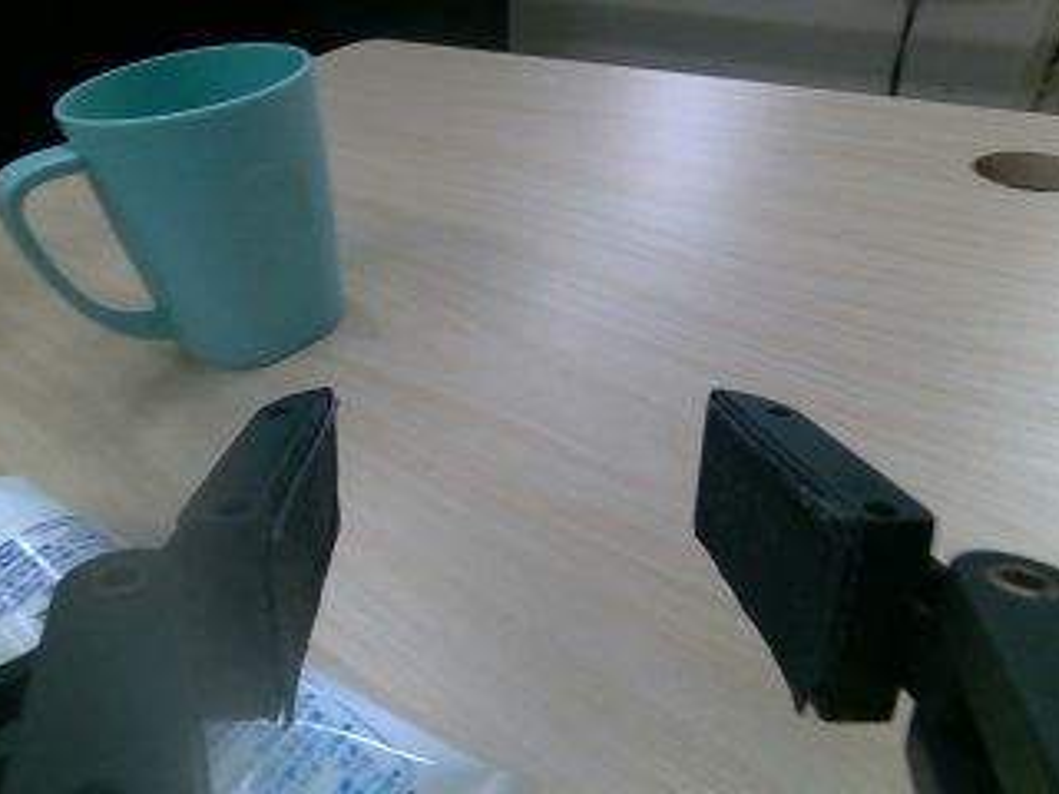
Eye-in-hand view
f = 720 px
**How much is the width of the mug, in metres? Reply in plain English.**
About 0.106 metres, judging by the image.

**Find the distance between the mug and the camera. Answer in metres. Reply in plain English.**
Maybe 0.219 metres.

